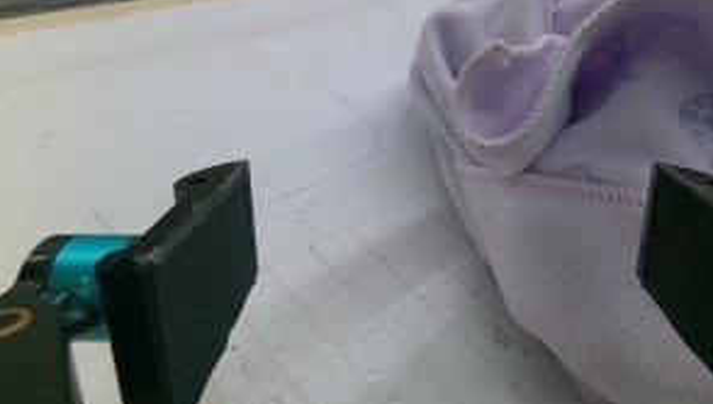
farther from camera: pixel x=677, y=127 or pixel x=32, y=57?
pixel x=32, y=57

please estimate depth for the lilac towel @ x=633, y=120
roughly 15.4 centimeters

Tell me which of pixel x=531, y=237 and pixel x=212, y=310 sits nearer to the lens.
pixel x=212, y=310

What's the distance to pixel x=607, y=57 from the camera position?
roughly 15.6 centimeters

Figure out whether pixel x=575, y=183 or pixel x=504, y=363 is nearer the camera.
pixel x=575, y=183

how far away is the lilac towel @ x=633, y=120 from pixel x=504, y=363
roughly 9.4 centimeters

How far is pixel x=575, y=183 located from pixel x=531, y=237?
roughly 2.2 centimeters

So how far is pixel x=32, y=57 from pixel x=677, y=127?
roughly 34.6 centimeters

